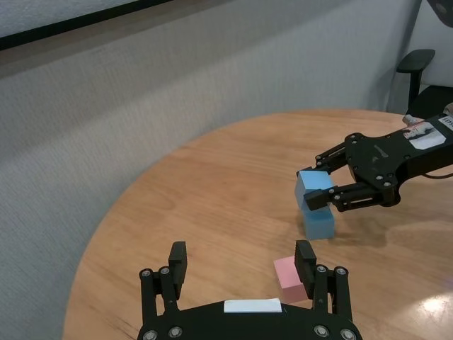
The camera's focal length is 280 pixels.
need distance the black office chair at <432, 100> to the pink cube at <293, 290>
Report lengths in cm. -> 116.7 centimetres
